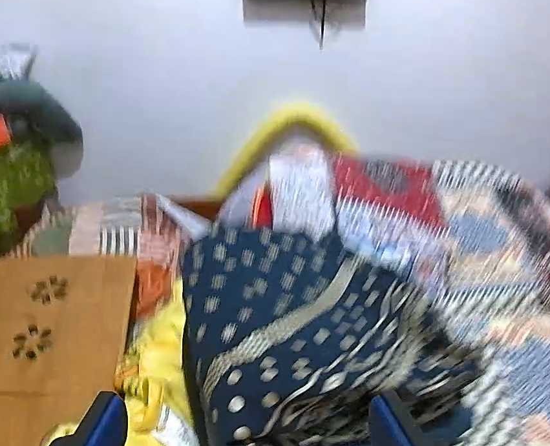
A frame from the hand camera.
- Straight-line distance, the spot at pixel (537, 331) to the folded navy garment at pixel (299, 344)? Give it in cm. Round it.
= 39
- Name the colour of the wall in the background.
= Pale bluish white
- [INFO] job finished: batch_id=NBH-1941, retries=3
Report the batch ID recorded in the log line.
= The batch ID is NBH-1941.
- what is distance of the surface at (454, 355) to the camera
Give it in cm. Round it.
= 25
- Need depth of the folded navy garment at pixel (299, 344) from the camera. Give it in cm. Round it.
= 24
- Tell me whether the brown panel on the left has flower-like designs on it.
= Yes, it does.
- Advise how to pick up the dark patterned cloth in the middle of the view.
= Pinch a raised fold of the fabric and lift it slowly so it doesn't drag the things around it.
